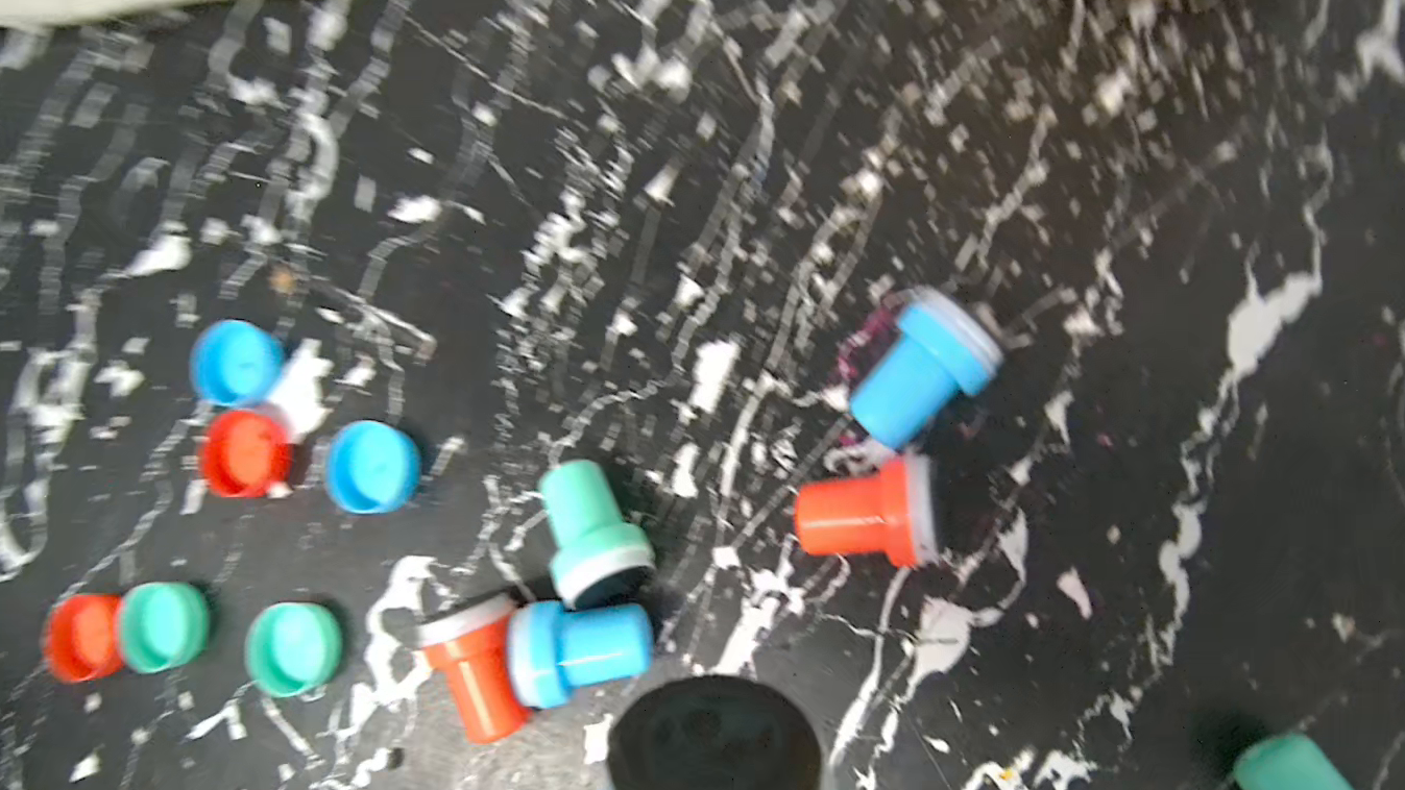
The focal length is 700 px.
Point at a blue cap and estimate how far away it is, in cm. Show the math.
Pixel: (237, 356)
Edges: (192, 353), (279, 375)
Apparent size = sqrt((279 - 192)^2 + (375 - 353)^2) = 90 px
True size: about 3.0 cm
Distance = focal length * true size / apparent size = 700 * 3.0 / 90 = 23.3 cm
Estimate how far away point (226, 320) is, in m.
0.237
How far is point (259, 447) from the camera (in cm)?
22.9
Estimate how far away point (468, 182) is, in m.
0.224
